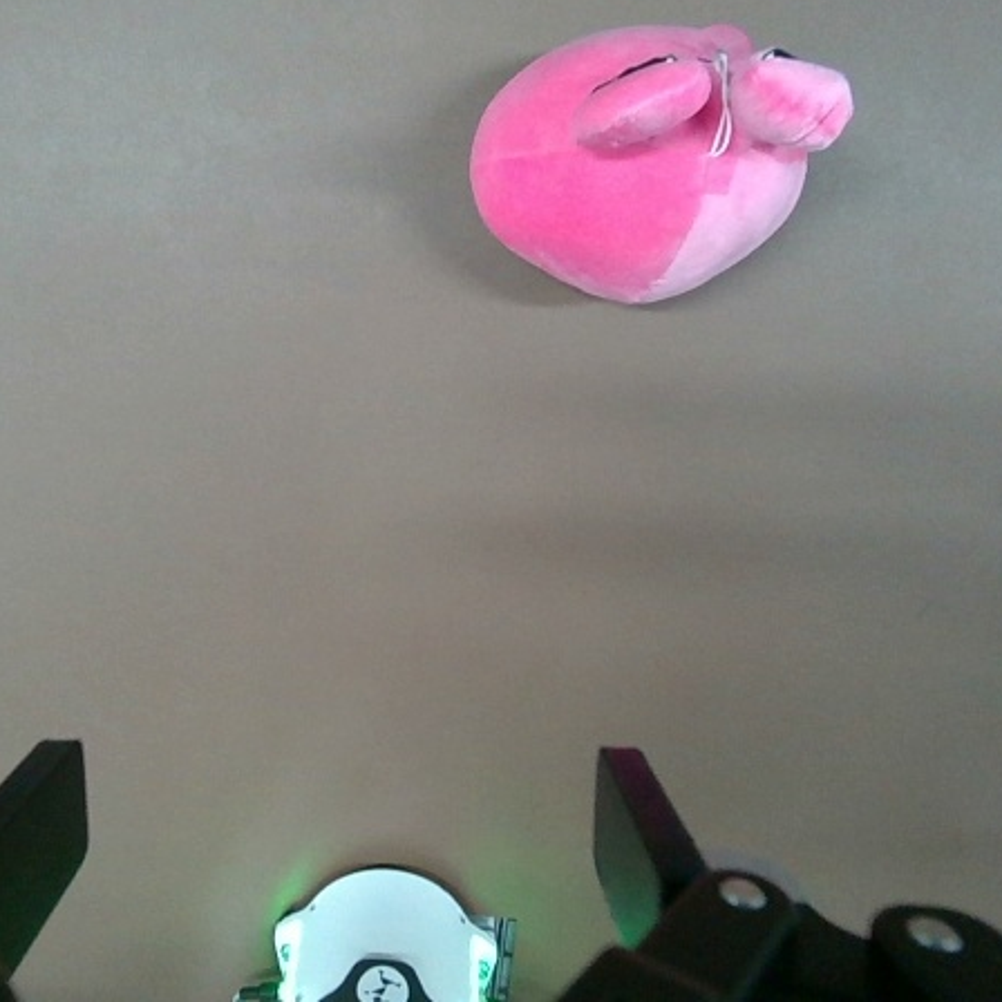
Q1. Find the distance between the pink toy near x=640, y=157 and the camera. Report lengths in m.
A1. About 0.424 metres from the camera.

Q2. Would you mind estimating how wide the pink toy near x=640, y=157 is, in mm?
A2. I'd estimate 169 millimetres.

